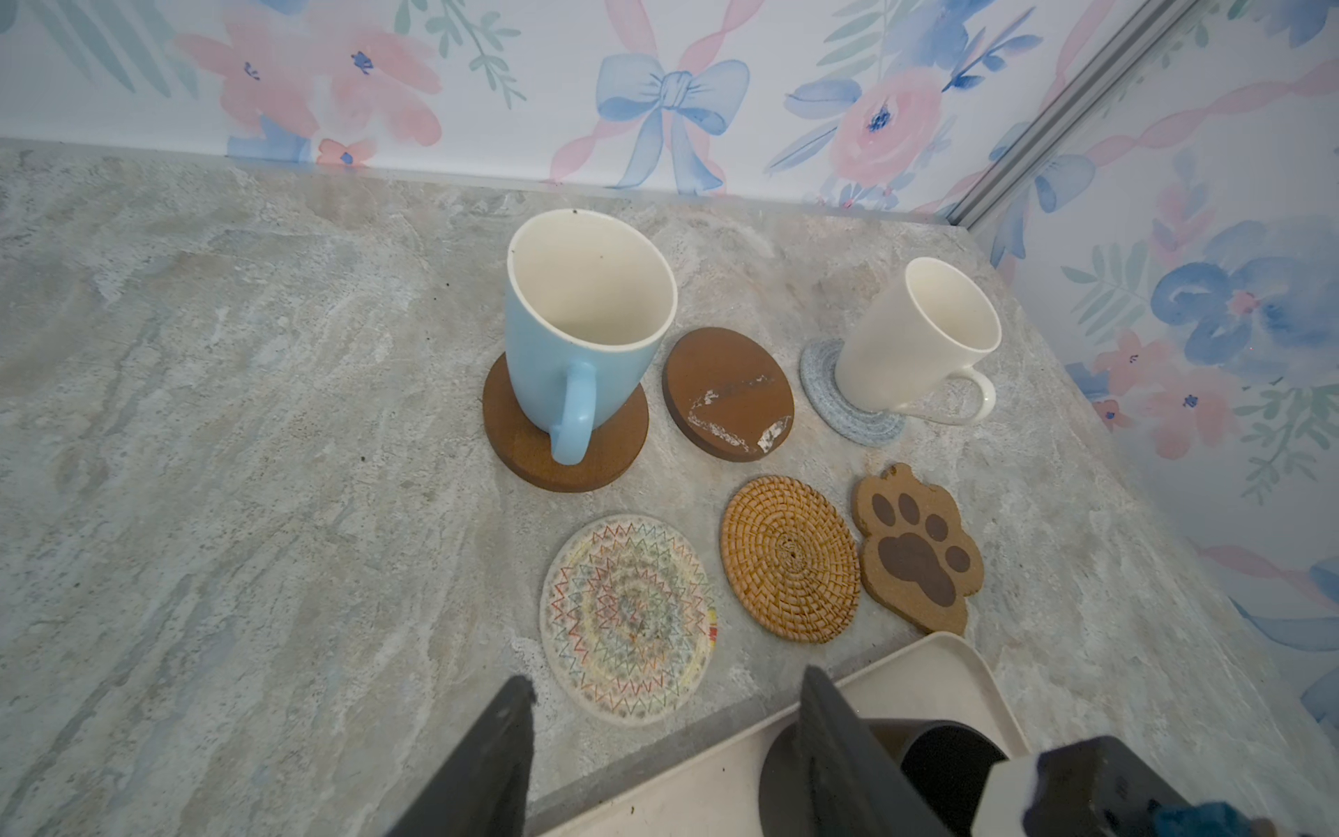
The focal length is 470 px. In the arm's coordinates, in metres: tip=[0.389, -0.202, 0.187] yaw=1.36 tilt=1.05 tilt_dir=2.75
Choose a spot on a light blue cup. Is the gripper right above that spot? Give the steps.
Light blue cup: pixel (593, 291)
Going straight down, the gripper lands at: (547, 726)
Error right in the image ≈ -0.008 m, after correcting for the viewing angle (in raw pixels, the point is right of the landing spot)
Error up in the image ≈ 0.199 m
Image right, in the arm's axes = (cos(yaw), sin(yaw)) = (cos(1.36), sin(1.36)) = (0.209, 0.978)
Image up, in the arm's axes = (-sin(yaw), cos(yaw)) = (-0.978, 0.209)
Move = error right * image right + error up * image up = -0.008 * (0.209, 0.978) + 0.199 * (-0.978, 0.209) = (-0.196, 0.034) m
New position = tip + move = (0.389, -0.202) + (-0.196, 0.034) = (0.193, -0.168) m
Distance to move = sqrt((-0.196)^2 + 0.034^2) = 0.199 m
Lined up (within 0.02 m)? 0.199 >= 0.02, so no
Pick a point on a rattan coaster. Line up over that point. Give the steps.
Rattan coaster: pixel (788, 545)
Going straight down, the gripper lands at: (547, 726)
Error right in the image ≈ 0.150 m
Error up in the image ≈ 0.101 m
Image right, in the arm's axes = (cos(yaw), sin(yaw)) = (cos(1.36), sin(1.36)) = (0.209, 0.978)
Image up, in the arm's axes = (-sin(yaw), cos(yaw)) = (-0.978, 0.209)
Move = error right * image right + error up * image up = 0.150 * (0.209, 0.978) + 0.101 * (-0.978, 0.209) = (-0.067, 0.168) m
New position = tip + move = (0.389, -0.202) + (-0.067, 0.168) = (0.322, -0.034) m
Distance to move = sqrt((-0.067)^2 + 0.168^2) = 0.181 m
Lined up to begin with (within 0.02 m)? 0.181 >= 0.02, so no
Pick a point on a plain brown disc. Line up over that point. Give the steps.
Plain brown disc: pixel (727, 388)
Going straight down, the gripper lands at: (547, 726)
Error right in the image ≈ 0.110 m
Error up in the image ≈ 0.209 m
Image right, in the arm's axes = (cos(yaw), sin(yaw)) = (cos(1.36), sin(1.36)) = (0.209, 0.978)
Image up, in the arm's axes = (-sin(yaw), cos(yaw)) = (-0.978, 0.209)
Move = error right * image right + error up * image up = 0.110 * (0.209, 0.978) + 0.209 * (-0.978, 0.209) = (-0.181, 0.151) m
New position = tip + move = (0.389, -0.202) + (-0.181, 0.151) = (0.208, -0.051) m
Distance to move = sqrt((-0.181)^2 + 0.151^2) = 0.236 m
Lined up to begin with (within 0.02 m)? 0.236 >= 0.02, so no
